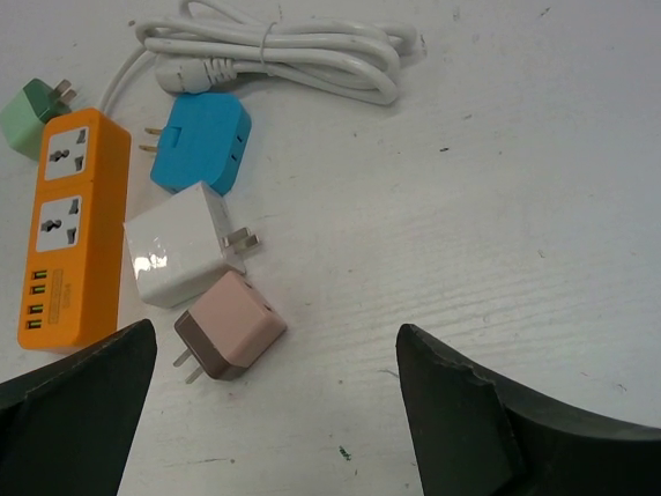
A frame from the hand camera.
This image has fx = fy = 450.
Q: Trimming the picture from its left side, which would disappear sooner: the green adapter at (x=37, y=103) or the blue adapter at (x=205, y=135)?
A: the green adapter
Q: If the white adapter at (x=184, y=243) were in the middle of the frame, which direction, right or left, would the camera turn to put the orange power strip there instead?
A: left
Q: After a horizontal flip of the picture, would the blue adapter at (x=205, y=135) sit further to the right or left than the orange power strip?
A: left
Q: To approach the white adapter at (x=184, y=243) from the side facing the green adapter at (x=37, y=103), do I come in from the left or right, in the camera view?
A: left
